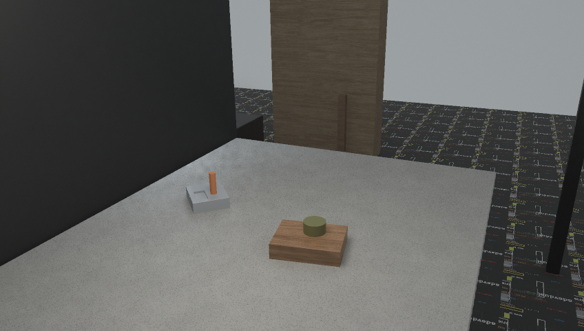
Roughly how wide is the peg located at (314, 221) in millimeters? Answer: 45 mm.
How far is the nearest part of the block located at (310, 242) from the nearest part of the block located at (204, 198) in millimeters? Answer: 175 mm.
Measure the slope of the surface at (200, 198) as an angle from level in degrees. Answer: 6°.
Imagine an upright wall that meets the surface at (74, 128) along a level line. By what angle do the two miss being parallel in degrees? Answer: 0°.
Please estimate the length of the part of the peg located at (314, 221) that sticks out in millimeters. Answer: 22 mm.
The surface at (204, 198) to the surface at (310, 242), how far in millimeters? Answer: 328 mm.
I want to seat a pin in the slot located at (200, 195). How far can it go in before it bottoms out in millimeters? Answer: 5 mm.
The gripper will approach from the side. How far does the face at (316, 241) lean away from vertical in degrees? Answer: 90°.
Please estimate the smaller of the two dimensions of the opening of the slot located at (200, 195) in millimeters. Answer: 26 mm.
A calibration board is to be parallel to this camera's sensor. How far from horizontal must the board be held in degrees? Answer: 69°.
